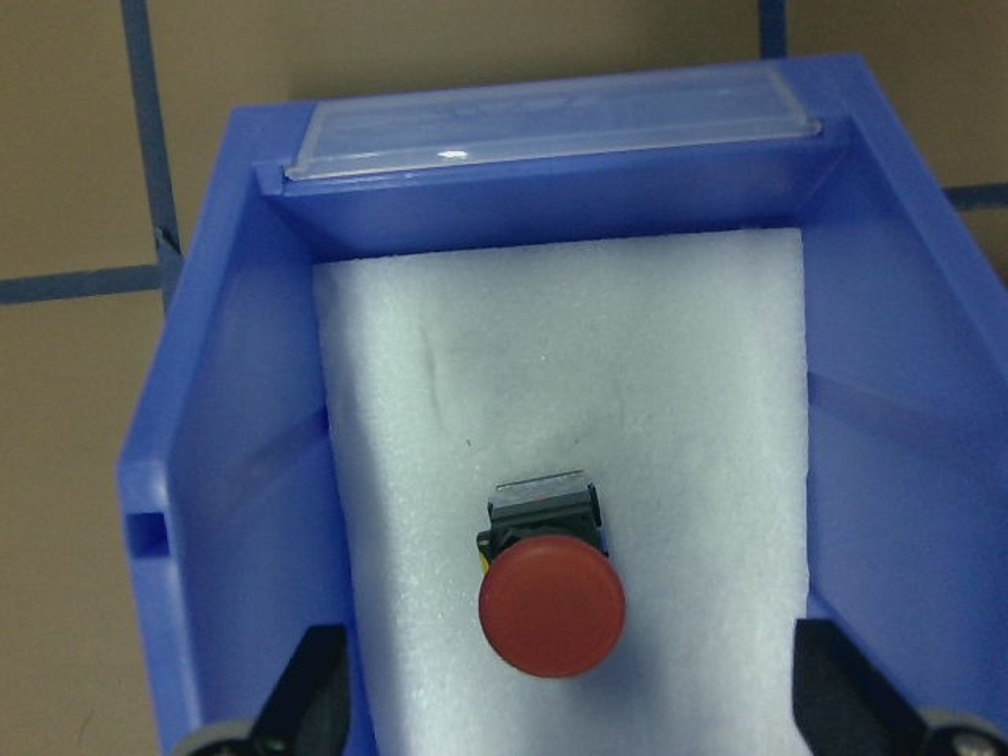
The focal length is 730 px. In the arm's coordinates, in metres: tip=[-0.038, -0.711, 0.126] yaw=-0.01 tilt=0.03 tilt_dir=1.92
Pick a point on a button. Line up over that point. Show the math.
Button: pixel (552, 604)
Going straight down, the gripper lands at: (558, 594)
Offset right in the image ≈ -0.002 m
Offset up in the image ≈ -0.002 m
Image right, in the arm's axes = (cos(yaw), sin(yaw)) = (cos(-0.01), sin(-0.01)) = (1.000, -0.010)
Image up, in the arm's axes = (-sin(yaw), cos(yaw)) = (0.010, 1.000)
Move = offset right * image right + offset up * image up = -0.002 * (1.000, -0.010) + (-0.002) * (0.010, 1.000) = (-0.002, -0.002) m
Target = tip + move = (-0.038, -0.711) + (-0.002, -0.002) = (-0.040, -0.713) m
Length of the move = sqrt((-0.002)^2 + (-0.002)^2) = 0.003 m
Lined up before moving (within 0.02 m)? 0.003 < 0.02, so yes
